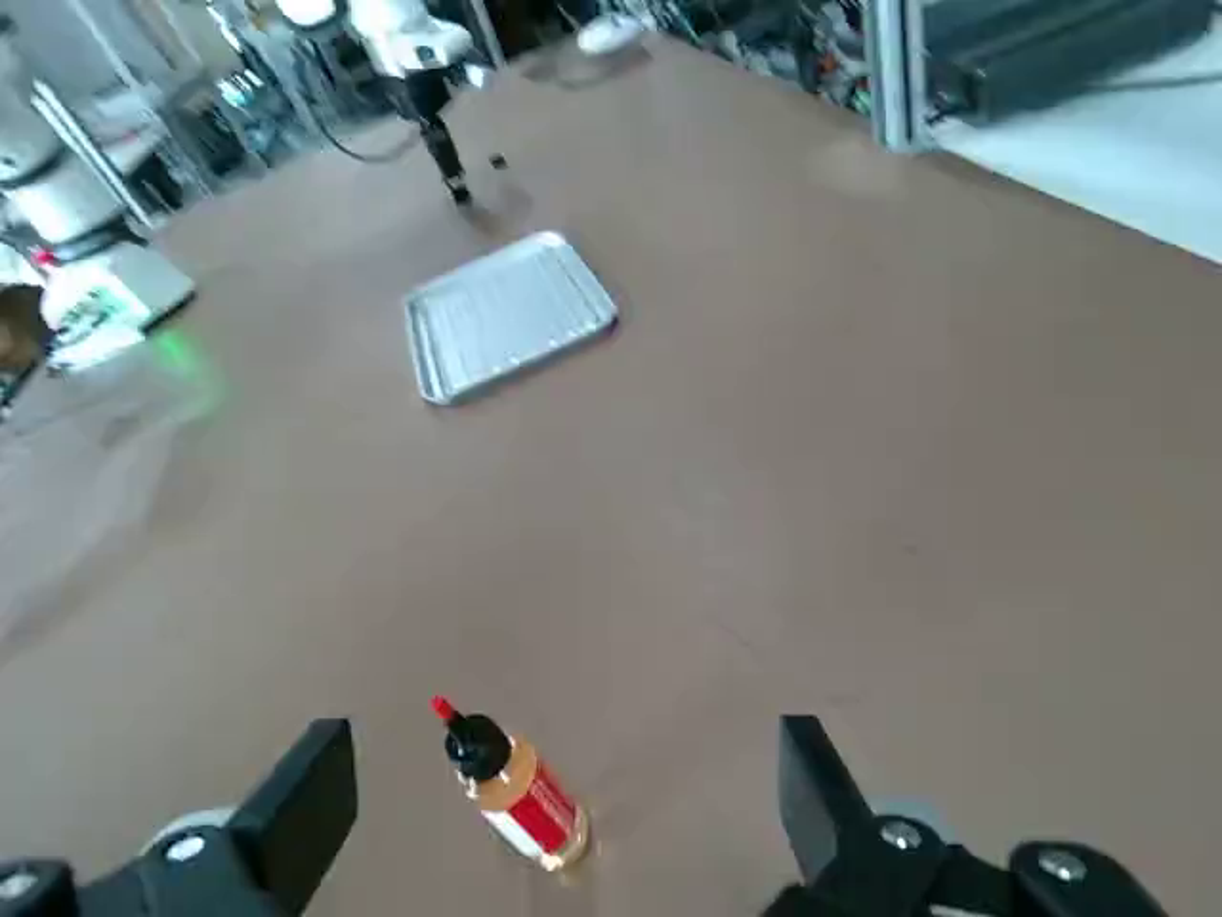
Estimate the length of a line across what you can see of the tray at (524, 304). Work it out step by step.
Real size: about 20.3 cm
Edges: (412, 355), (593, 273)
Apparent size = sqrt((593 - 412)^2 + (355 - 273)^2) = 199 px
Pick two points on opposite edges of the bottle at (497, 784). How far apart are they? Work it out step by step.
Real size: about 3.1 cm
Edges: (475, 803), (538, 752)
Apparent size = sqrt((538 - 475)^2 + (803 - 752)^2) = 81 px
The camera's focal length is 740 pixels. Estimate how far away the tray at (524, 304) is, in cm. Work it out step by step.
Depth = focal length * real size / apparent size = 740 * 20.3 / 199 = 75.5 cm
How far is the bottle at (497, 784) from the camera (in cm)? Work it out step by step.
Depth = focal length * real size / apparent size = 740 * 3.1 / 81 = 28.3 cm
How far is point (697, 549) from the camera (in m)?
0.461
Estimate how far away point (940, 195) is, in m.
0.685
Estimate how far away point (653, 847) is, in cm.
33.8
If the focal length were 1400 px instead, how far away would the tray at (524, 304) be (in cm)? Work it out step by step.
Depth = focal length * real size / apparent size = 1400 * 20.3 / 199 = 142.8 cm
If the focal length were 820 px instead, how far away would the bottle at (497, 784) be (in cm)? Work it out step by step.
Depth = focal length * real size / apparent size = 820 * 3.1 / 81 = 31.4 cm
